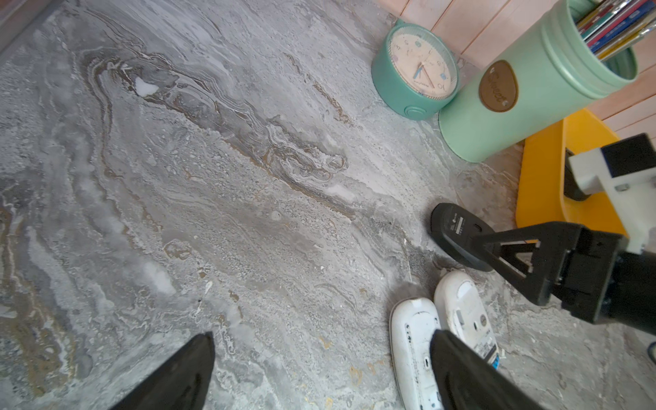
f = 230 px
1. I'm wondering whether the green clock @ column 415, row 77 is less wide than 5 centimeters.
No
